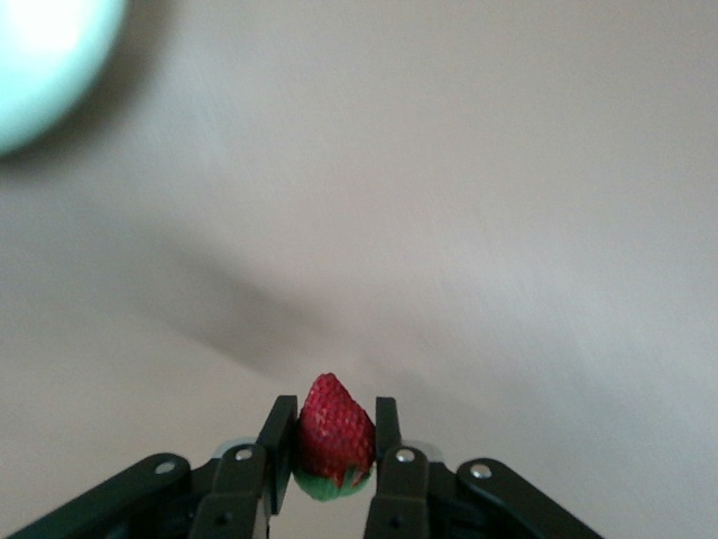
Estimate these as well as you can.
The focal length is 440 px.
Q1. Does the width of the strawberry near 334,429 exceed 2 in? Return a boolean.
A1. False

